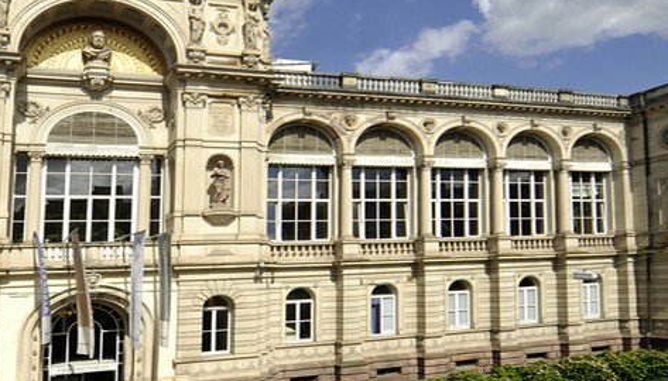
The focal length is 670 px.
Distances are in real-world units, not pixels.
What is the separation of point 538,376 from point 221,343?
40.5ft

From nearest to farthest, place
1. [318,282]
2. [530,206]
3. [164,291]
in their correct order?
1. [164,291]
2. [318,282]
3. [530,206]

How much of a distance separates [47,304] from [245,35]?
11.3 m

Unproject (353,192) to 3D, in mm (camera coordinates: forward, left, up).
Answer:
(28684, -726, -35)

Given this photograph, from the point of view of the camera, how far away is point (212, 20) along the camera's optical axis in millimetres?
23404

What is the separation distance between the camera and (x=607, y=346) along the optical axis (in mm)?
33694

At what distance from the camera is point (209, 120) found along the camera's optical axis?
23025 mm

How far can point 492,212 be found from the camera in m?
31.3

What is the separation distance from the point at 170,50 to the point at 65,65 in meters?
3.70

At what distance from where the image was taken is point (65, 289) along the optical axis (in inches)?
825

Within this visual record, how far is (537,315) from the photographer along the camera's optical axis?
32.1 metres

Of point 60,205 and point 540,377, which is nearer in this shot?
point 60,205

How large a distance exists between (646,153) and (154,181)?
24.0 meters

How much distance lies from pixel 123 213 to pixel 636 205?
80.5 feet

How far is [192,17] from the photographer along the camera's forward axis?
22.9 m

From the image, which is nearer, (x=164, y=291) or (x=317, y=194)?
(x=164, y=291)

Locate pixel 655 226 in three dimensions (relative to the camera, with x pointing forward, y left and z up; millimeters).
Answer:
(34368, -14762, -1500)

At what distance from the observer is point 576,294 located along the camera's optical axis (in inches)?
1282

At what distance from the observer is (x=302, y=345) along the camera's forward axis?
26.8 metres

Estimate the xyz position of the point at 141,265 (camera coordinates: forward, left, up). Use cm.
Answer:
(2060, 600, -235)

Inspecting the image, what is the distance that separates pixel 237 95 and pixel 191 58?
2107 millimetres

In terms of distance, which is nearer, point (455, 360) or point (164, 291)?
point (164, 291)

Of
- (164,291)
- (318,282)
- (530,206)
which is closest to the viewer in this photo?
(164,291)
